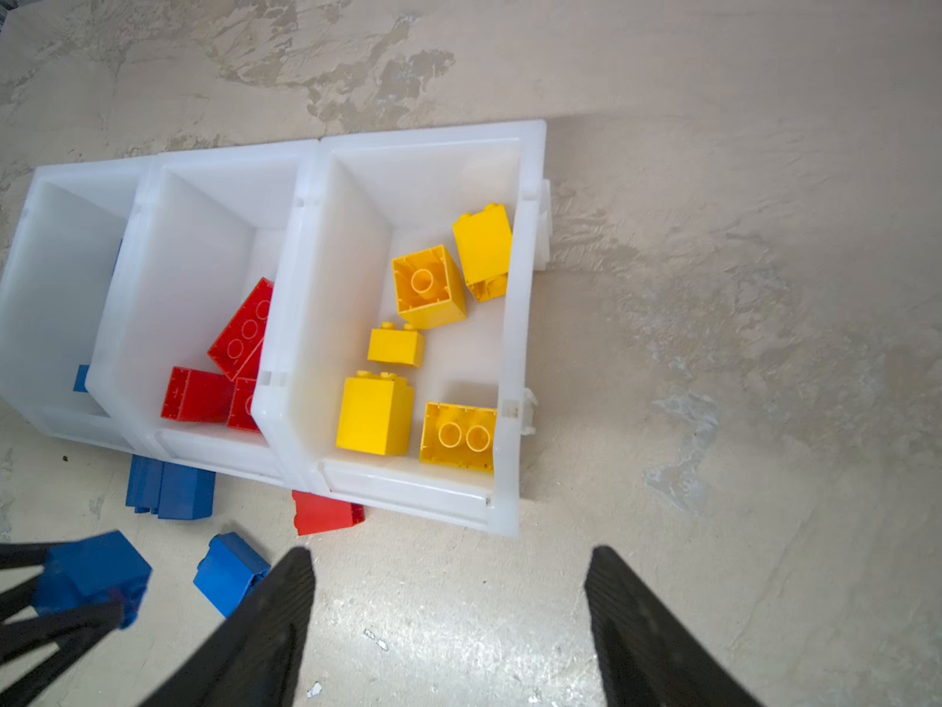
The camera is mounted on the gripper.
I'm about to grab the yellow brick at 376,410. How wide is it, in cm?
Around 4.1 centimeters

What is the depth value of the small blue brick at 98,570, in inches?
Around 8.4 inches

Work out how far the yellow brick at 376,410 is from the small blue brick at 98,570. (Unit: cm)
Around 16.7 centimeters

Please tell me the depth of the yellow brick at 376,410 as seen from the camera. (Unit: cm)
Around 22.4 centimeters

